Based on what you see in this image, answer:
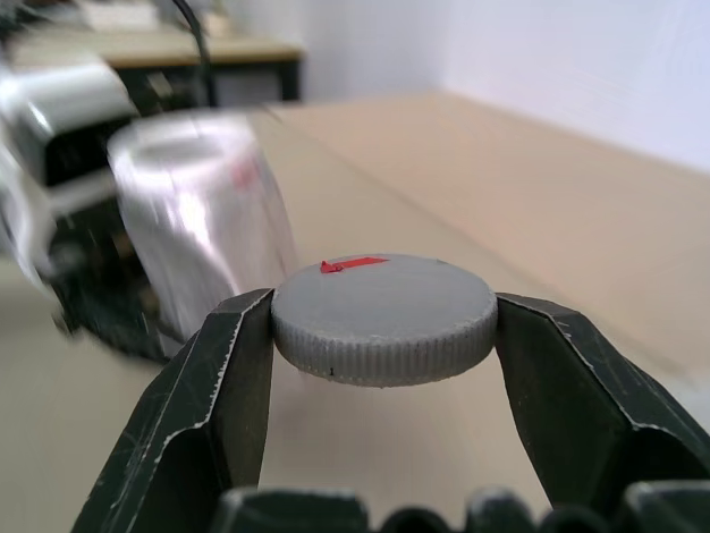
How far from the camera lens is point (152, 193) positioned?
12.9cm

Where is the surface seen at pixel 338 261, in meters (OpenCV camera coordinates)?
(-0.005, -0.001, 0.126)

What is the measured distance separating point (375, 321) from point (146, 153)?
3.87 inches

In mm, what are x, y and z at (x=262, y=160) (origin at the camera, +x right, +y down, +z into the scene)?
(-33, -38, 158)

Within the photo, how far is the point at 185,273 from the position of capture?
0.145 meters

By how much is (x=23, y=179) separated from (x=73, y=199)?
17 millimetres

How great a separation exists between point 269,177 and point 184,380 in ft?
0.355

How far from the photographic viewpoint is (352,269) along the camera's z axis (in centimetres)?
11.7

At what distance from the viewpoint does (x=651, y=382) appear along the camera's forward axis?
0.208ft

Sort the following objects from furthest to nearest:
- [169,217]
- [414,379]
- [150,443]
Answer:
[169,217] > [414,379] > [150,443]

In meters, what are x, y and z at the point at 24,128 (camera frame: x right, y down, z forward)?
(-0.112, -0.047, 0.148)

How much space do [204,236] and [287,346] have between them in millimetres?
64

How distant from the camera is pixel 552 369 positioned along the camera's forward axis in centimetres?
7.3

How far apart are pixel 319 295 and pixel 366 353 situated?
0.086 ft

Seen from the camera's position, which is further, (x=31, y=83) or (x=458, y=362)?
(x=31, y=83)

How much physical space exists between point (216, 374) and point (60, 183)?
0.141 m

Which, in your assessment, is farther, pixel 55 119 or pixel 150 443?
pixel 55 119

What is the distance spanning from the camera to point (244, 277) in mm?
145

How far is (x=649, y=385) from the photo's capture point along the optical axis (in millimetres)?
63

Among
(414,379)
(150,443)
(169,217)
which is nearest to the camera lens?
(150,443)

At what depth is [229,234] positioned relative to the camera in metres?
0.141

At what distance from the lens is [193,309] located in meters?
0.151
